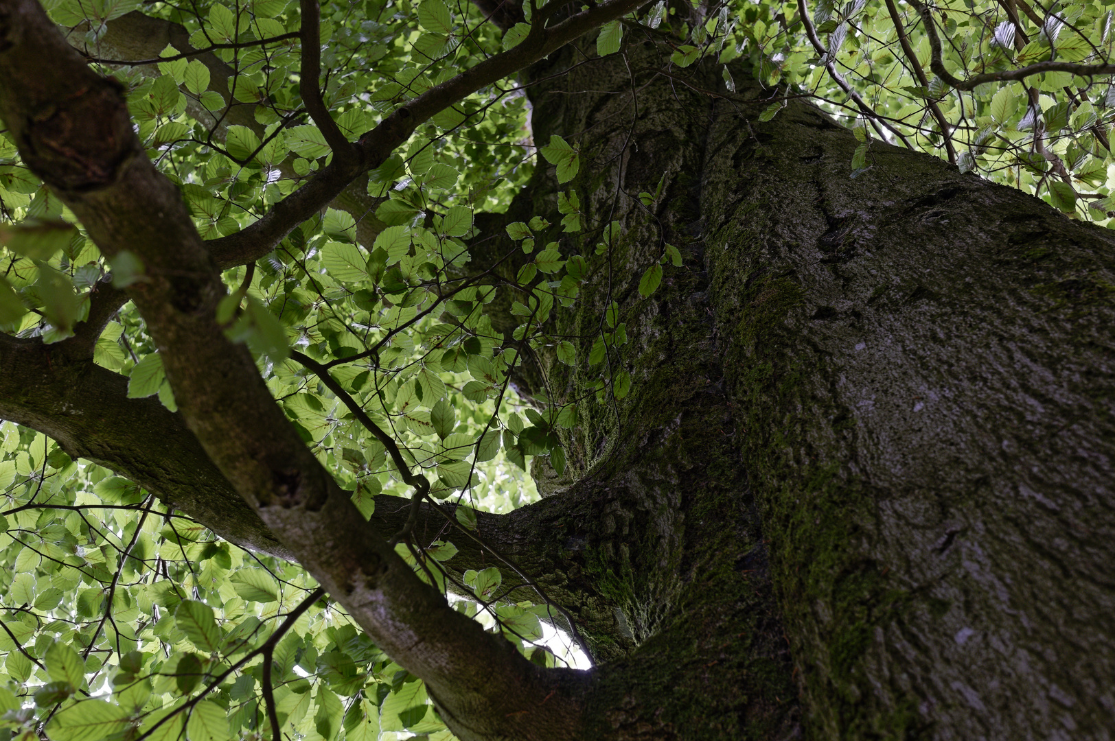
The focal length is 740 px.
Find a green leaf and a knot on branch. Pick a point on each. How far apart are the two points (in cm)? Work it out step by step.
Green leaf: pixel (57, 300), depth ≈ 60.9 cm
Knot on branch: pixel (80, 138), depth ≈ 58.8 cm
Gap in the image plane ≈ 13.1 cm
Depth gap = 60.9 - 58.8 = 2.1 cm
Distance = sqrt(gap in the image plane^2 + depth gap^2) = sqrt(13.1^2 + 2.1^2) = 13.3 cm
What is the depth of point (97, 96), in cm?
59.6
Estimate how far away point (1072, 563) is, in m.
0.62
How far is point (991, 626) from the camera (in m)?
0.62
